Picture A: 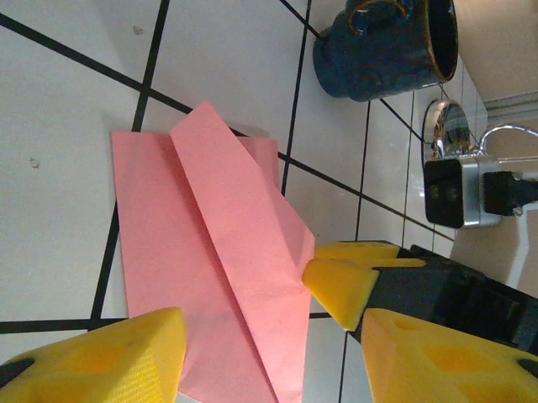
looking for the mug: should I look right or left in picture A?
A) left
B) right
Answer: B
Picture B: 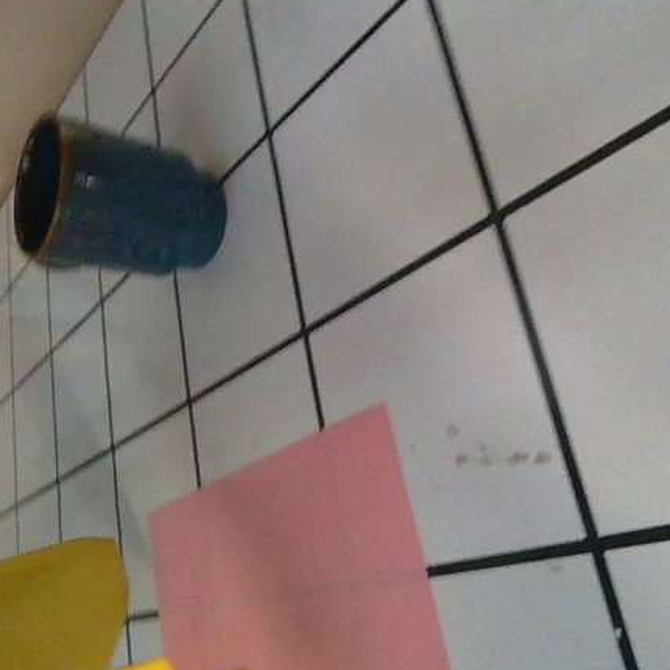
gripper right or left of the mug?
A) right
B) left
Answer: A
